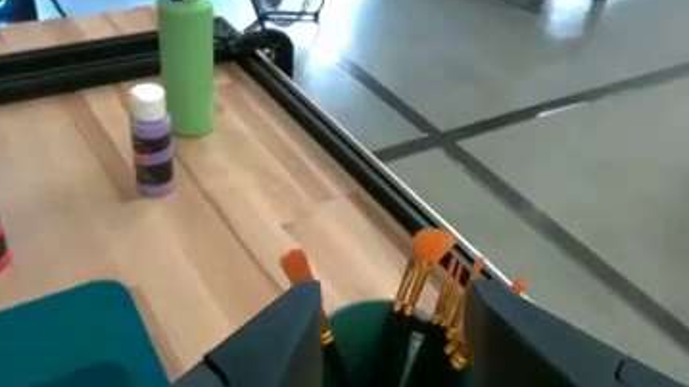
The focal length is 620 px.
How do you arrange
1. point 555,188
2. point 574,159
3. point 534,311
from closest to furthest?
point 534,311
point 555,188
point 574,159

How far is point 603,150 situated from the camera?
2316 millimetres

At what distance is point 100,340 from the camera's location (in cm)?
41.0

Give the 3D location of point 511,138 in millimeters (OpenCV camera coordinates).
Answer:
(615, -201, 2301)

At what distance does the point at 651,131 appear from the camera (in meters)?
2.468

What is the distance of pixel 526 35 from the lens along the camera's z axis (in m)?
3.035

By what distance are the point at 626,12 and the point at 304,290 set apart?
3803mm

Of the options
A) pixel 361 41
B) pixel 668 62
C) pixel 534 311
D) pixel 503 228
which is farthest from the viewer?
pixel 668 62

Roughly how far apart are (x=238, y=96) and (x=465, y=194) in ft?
4.620

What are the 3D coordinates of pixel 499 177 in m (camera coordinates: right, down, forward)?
(0.526, -0.055, 2.110)

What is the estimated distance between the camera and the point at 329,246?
1.751 feet

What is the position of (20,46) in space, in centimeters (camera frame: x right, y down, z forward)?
(-37.4, -16.9, 72.2)

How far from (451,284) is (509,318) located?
0.227 meters

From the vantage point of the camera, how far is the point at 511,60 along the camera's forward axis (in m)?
2.813

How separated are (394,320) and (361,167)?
29.5cm

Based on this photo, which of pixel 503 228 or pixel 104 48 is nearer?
pixel 104 48

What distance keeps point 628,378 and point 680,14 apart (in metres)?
4.008

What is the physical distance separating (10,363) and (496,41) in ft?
9.384

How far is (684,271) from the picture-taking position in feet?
6.063

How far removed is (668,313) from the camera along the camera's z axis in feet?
5.593

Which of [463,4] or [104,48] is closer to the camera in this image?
[104,48]

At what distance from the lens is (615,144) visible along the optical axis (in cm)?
236.0

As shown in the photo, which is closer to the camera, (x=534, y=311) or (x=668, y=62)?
(x=534, y=311)
